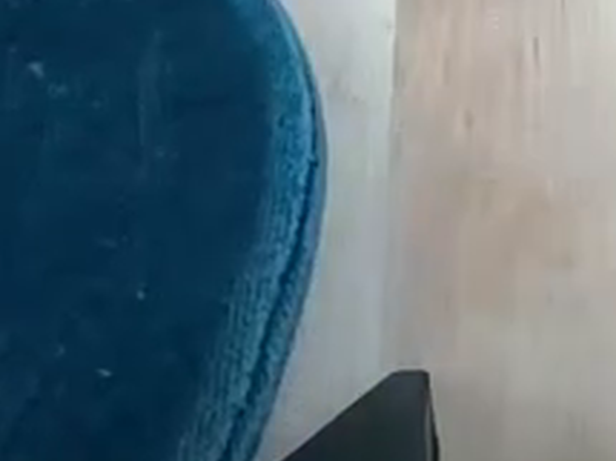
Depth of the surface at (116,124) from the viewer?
11.2 cm.
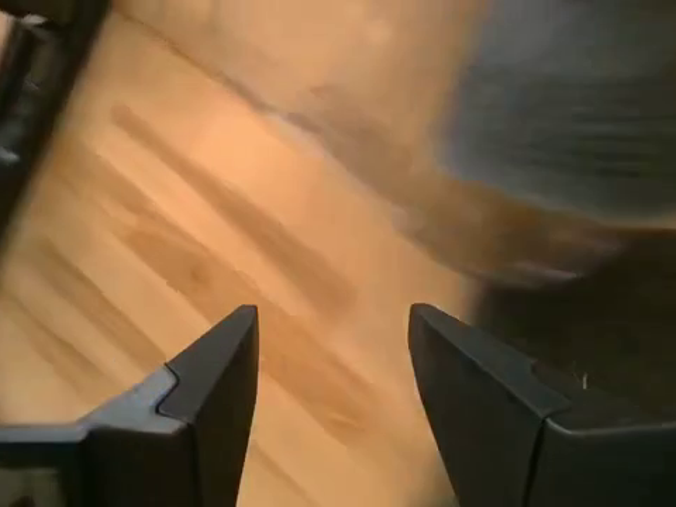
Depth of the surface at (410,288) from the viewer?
26.3 cm.
